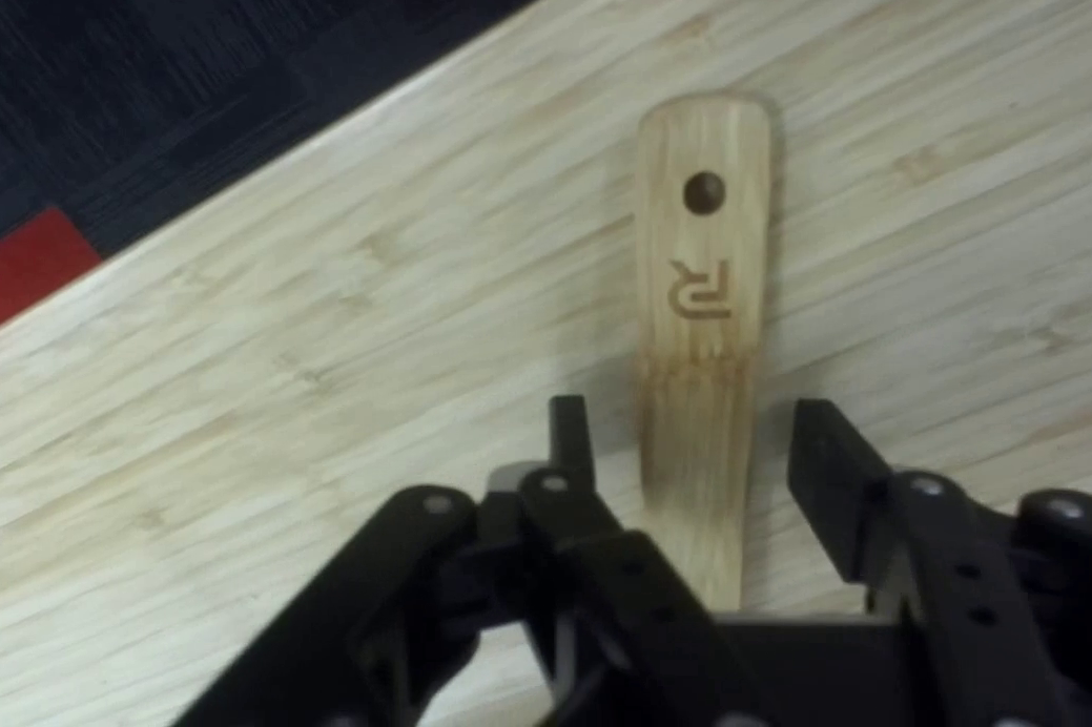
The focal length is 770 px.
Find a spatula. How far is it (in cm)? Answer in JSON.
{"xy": [699, 339], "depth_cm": 15.2}
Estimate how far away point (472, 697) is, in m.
0.232
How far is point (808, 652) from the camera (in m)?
0.090
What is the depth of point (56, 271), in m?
1.065
